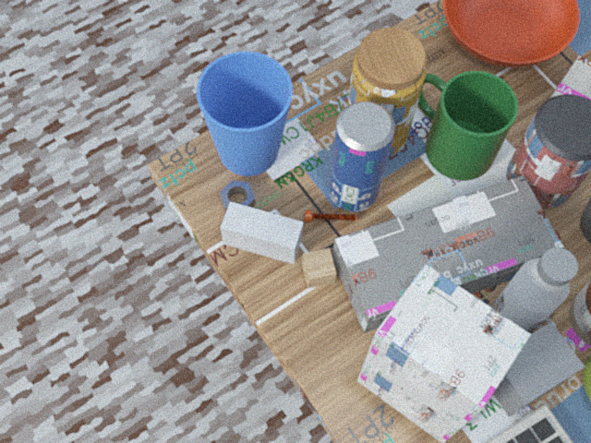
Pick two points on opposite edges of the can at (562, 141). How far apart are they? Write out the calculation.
Physical span ≈ 10.8 cm
Edge pixels: (534, 194), (587, 97)
Span in pixels = √((587 - 534)² + (194 - 97)²) = 111 px
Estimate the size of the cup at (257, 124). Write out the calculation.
Physical span ≈ 12.7 cm
Edge pixels: (229, 53), (273, 164)
Span in pixels = √((273 - 229)² + (164 - 53)²) = 119 px
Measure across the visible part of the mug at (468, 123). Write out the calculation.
Physical span ≈ 11.4 cm
Edge pixels: (466, 72), (471, 179)
Span in pixels = √((471 - 466)² + (179 - 72)²) = 107 px
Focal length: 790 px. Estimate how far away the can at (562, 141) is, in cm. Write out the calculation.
Distance from the camera = focal length × physical span / span in pixels = 790 × 10.8 / 111 = 76.9 cm
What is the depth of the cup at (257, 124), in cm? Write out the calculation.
Distance from the camera = focal length × physical span / span in pixels = 790 × 12.7 / 119 = 84.3 cm
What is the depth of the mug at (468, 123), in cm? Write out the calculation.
Distance from the camera = focal length × physical span / span in pixels = 790 × 11.4 / 107 = 84.2 cm
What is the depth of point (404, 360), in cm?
61.0
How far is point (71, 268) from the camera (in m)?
1.570
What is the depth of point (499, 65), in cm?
86.8
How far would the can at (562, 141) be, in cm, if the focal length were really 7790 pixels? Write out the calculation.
Distance from the camera = focal length × physical span / span in pixels = 7790 × 10.8 / 111 = 757.9 cm
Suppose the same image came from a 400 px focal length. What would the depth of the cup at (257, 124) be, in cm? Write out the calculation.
Distance from the camera = focal length × physical span / span in pixels = 400 × 12.7 / 119 = 42.7 cm
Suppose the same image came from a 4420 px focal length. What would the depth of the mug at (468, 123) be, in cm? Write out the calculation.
Distance from the camera = focal length × physical span / span in pixels = 4420 × 11.4 / 107 = 470.9 cm
